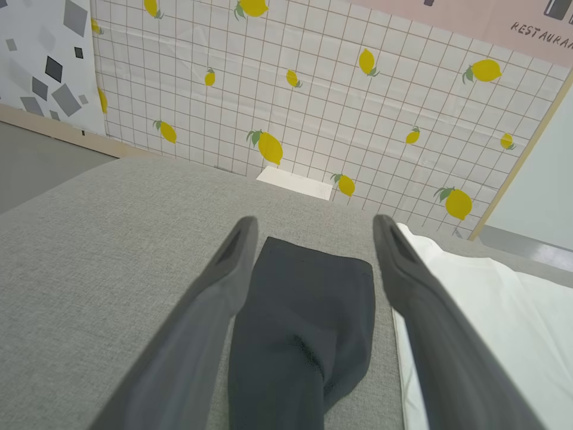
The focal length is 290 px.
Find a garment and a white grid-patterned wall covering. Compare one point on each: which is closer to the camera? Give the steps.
Garment: pixel (302, 330), depth ≈ 20.1 cm
White grid-patterned wall covering: pixel (340, 120), depth ≈ 79.5 cm
Comparison: 20.1 < 79.5
Answer: garment
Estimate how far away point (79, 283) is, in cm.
21.4
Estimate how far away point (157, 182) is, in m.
0.35
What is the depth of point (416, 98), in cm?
73.2
